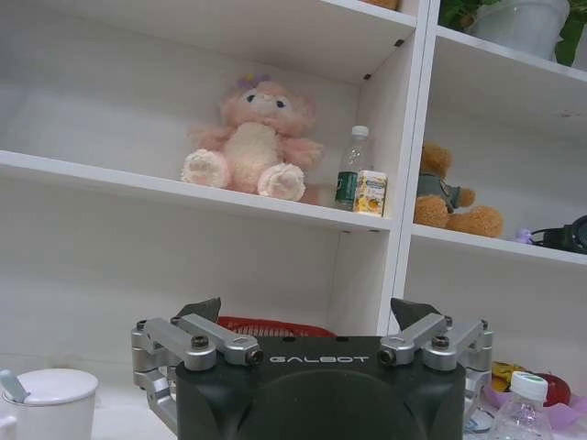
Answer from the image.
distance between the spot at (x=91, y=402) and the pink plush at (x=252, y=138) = 46.2 cm
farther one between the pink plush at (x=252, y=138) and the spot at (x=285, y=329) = The spot at (x=285, y=329)
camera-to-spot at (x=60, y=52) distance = 70.7 cm
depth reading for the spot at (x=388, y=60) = 69.2 cm
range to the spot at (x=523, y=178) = 91.7 cm
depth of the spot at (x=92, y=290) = 70.2 cm
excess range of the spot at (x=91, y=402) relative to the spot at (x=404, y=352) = 26.0 cm
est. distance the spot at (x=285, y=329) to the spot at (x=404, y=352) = 66.7 cm
